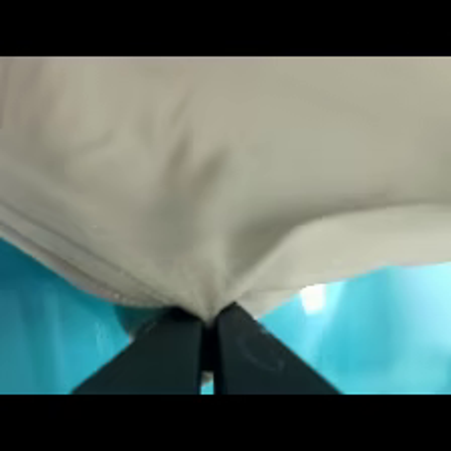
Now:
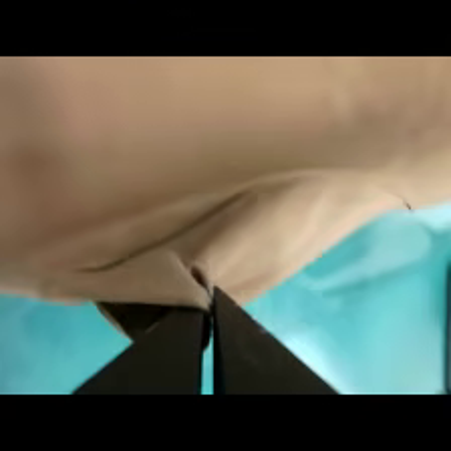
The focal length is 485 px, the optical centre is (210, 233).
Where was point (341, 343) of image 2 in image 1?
out of view
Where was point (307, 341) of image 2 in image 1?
out of view
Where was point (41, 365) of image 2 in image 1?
out of view
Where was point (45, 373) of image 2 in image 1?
out of view
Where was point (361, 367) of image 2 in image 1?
out of view
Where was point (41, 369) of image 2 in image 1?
out of view
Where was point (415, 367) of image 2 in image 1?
out of view
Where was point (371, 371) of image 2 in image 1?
out of view
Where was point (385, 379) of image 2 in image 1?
out of view
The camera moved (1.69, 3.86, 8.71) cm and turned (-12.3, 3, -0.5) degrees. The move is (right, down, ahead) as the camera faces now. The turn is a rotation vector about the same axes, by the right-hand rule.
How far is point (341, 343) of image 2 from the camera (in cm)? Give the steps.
In image 1: out of view, so can't triangulate
Estimated depth ≈ 46.5 cm
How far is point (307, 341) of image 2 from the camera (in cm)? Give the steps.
In image 1: out of view, so can't triangulate
Estimated depth ≈ 44.0 cm
